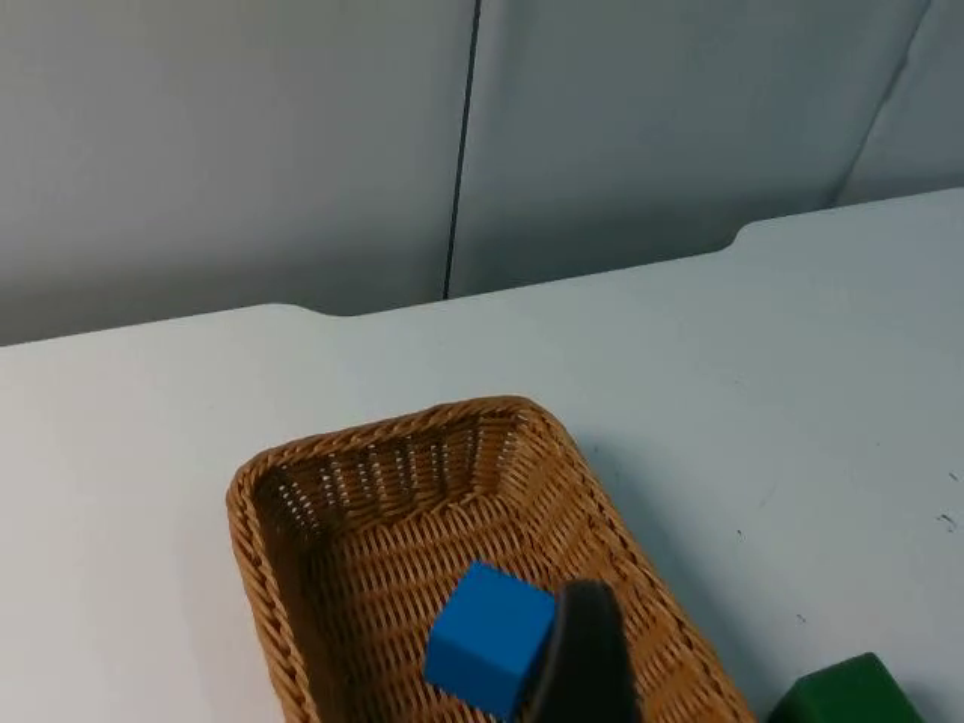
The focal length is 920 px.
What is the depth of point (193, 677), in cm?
49.5
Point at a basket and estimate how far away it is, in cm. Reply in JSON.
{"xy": [393, 430], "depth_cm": 54.3}
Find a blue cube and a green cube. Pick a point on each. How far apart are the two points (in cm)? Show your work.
Blue cube: at (485, 640), depth ≈ 45.4 cm
Green cube: at (844, 698), depth ≈ 46.7 cm
Gap across the image ≈ 18.2 cm
Depth gap = 46.7 - 45.4 = 1.3 cm
Straight-line distance = √(gap across the image² + depth gap²) = √(18.2² + 1.3²) = 18.2 cm
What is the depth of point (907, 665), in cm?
54.3
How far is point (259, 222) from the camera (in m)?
0.71
